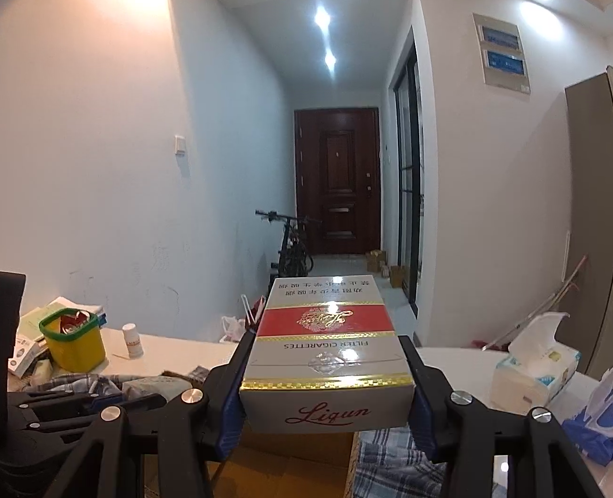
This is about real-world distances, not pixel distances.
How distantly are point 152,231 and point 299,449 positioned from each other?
1.109 m

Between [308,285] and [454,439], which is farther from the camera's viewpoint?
[308,285]

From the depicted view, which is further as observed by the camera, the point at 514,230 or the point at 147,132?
the point at 514,230

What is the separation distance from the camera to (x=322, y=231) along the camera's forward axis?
418.2cm

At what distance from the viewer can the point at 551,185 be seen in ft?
3.962

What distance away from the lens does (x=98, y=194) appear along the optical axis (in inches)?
30.58

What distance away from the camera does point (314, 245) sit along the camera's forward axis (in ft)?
13.885

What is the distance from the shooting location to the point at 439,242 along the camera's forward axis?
1.402 m

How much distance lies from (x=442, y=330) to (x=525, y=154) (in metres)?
1.131

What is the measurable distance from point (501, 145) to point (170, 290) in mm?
1820

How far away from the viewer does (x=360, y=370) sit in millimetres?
88

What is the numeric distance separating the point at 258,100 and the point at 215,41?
3.164 feet

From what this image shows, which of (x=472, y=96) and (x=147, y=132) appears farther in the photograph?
(x=472, y=96)

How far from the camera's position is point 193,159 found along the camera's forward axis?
1406 mm

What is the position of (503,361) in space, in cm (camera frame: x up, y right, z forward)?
(-14.8, 26.4, 30.3)

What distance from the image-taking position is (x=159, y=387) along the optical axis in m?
0.182

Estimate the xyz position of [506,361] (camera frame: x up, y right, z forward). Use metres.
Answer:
(-0.146, 0.266, 0.298)

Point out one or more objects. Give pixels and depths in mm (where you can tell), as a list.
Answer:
- tissue box (535,368): 260 mm
- blue wipes pack (608,423)
